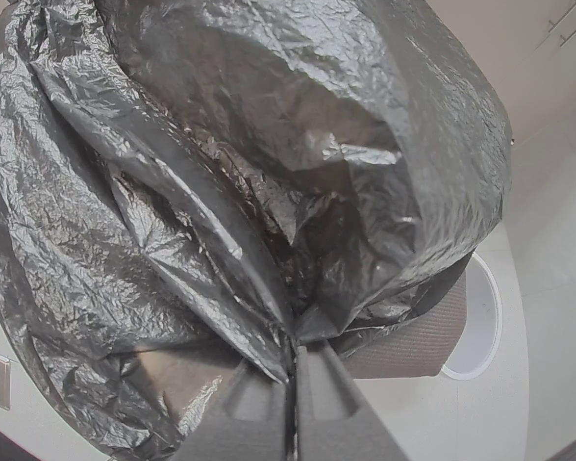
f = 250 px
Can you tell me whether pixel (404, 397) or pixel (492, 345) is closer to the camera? It looks like pixel (492, 345) is nearer.
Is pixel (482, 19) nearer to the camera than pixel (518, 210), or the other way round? Pixel (482, 19).
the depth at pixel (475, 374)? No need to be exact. Around 333 mm.
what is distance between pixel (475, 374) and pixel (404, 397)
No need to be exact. I'd say 279 mm.
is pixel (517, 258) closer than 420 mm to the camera no
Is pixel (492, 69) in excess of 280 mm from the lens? yes
